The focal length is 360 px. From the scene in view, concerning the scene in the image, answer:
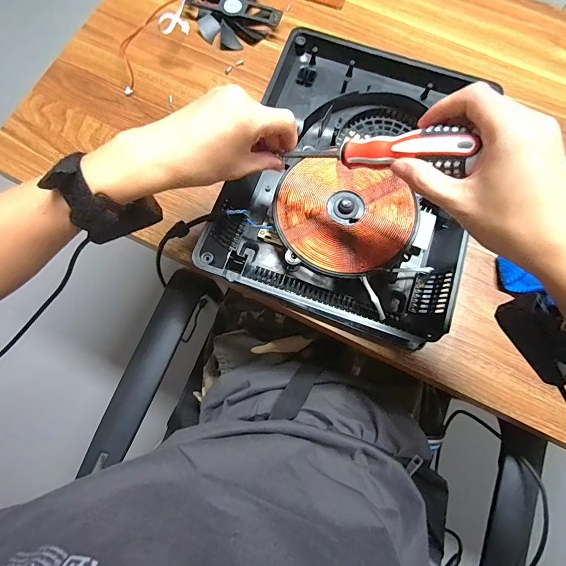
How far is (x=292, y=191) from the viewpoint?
402 mm

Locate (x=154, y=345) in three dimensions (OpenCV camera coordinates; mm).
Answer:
(-181, 88, 493)

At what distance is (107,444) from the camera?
454 mm

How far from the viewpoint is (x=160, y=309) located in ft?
1.65

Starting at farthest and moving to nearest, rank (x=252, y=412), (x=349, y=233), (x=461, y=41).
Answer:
(x=461, y=41)
(x=252, y=412)
(x=349, y=233)

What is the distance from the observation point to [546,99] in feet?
1.67

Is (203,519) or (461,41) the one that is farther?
(461,41)

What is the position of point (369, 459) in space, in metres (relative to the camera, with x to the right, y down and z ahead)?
(0.105, 0.214, 0.427)

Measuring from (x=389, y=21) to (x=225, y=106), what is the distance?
412 millimetres

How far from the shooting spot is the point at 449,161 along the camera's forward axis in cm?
25.8

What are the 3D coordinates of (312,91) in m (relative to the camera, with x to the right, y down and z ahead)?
(0.038, -0.246, 0.466)

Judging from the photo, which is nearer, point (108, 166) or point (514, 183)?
point (514, 183)

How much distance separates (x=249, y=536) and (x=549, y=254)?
30.0 centimetres

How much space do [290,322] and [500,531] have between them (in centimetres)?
37.1

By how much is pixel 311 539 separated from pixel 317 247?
0.883 feet

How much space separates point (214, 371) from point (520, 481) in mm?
442

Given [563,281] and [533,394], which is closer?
[563,281]

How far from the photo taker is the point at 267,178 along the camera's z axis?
0.45 metres

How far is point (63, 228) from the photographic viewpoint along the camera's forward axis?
285 mm

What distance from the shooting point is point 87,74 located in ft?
1.63

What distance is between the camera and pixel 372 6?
0.55m

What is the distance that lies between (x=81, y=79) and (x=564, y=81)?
679 mm

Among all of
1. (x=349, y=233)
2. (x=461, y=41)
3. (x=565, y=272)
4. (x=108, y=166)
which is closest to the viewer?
(x=565, y=272)
